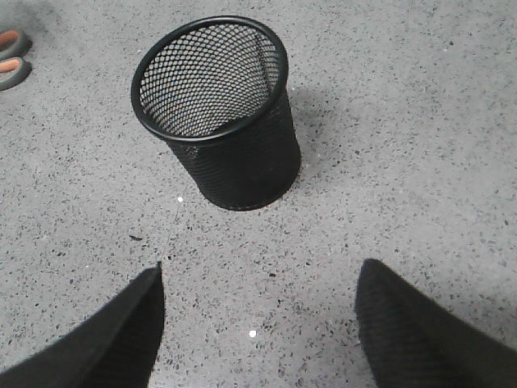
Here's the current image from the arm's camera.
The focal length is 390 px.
(1) fingers -> the scissors: lateral, vertical, depth?
A. 252 mm left, 65 mm down, 346 mm forward
B. 252 mm right, 65 mm down, 346 mm forward
C. 252 mm left, 65 mm up, 346 mm forward
D. 252 mm right, 65 mm up, 346 mm forward
Solution: C
